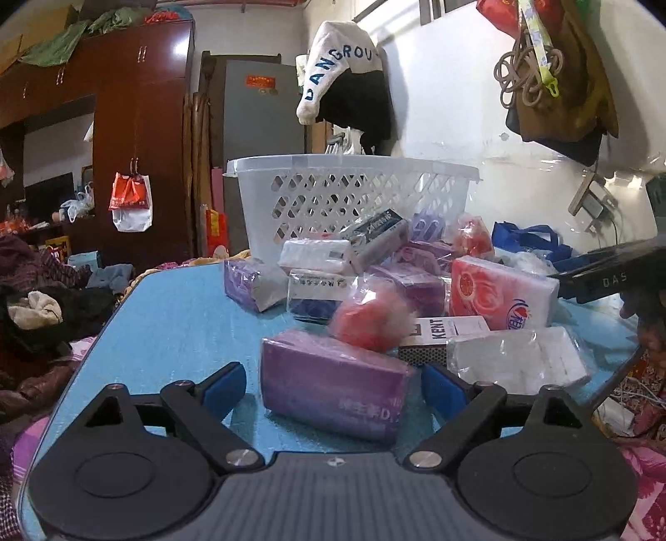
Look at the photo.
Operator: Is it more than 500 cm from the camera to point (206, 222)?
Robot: no
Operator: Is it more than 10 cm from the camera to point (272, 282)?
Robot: yes
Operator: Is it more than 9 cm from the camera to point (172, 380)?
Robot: yes
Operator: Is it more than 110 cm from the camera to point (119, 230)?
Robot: yes
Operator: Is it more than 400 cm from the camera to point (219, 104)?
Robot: no
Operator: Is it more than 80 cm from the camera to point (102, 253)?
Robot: yes
